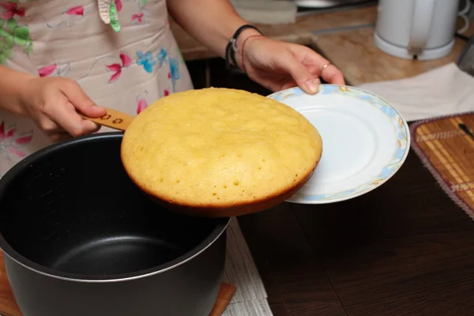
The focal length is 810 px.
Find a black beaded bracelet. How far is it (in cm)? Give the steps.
Location: (232, 45)
Edge pixels: (225, 66), (247, 24)
Apparent size = sqrt((247 - 225)**2 + (66 - 24)**2) = 47 px
True size ~ 6.6 cm
Depth = focal length * true size / apparent size = 810 * 6.6 / 47 = 113.7 cm
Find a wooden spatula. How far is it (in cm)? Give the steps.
Location: (113, 119)
Edge pixels: (79, 114), (132, 120)
Apparent size = sqrt((132 - 79)**2 + (120 - 114)**2) = 53 px
True size ~ 5.8 cm
Depth = focal length * true size / apparent size = 810 * 5.8 / 53 = 88.6 cm
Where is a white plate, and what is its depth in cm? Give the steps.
Location: (350, 141)
Edge pixels: (332, 84), (364, 192)
Apparent size = sqrt((364 - 332)**2 + (192 - 84)**2) = 113 px
True size ~ 12.7 cm
Depth = focal length * true size / apparent size = 810 * 12.7 / 113 = 91.0 cm
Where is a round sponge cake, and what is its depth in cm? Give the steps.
Location: (220, 151)
Edge pixels: (121, 151), (321, 152)
Apparent size = sqrt((321 - 121)**2 + (152 - 151)**2) = 200 px
True size ~ 19.9 cm
Depth = focal length * true size / apparent size = 810 * 19.9 / 200 = 80.6 cm
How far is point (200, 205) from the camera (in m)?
0.775
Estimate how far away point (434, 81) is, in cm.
133.0
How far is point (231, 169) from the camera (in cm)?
78.4
